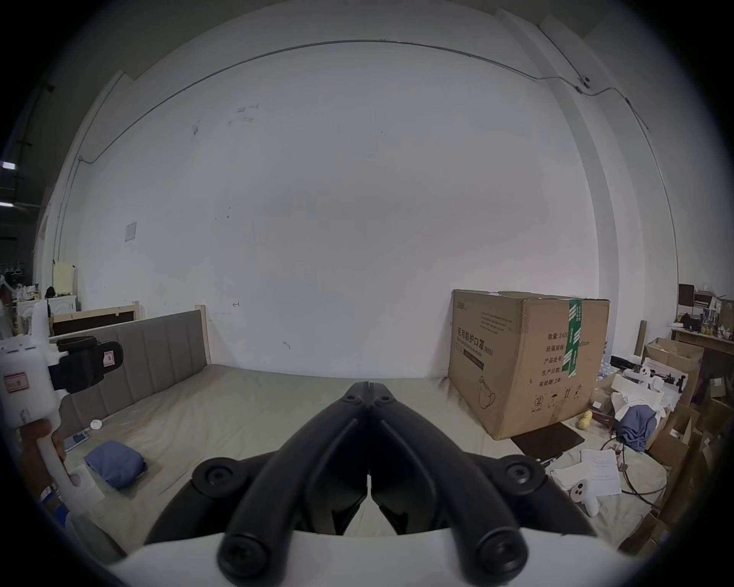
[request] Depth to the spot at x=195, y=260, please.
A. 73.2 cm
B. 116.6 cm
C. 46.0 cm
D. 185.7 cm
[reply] B.
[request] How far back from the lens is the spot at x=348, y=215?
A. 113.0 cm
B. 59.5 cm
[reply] A.
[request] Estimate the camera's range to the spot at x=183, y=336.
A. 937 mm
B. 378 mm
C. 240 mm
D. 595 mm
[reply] A.
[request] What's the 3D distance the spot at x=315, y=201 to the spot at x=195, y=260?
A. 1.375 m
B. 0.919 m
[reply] B.
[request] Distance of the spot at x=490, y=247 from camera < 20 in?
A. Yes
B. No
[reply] B.
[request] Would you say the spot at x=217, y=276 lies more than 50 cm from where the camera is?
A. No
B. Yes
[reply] B.
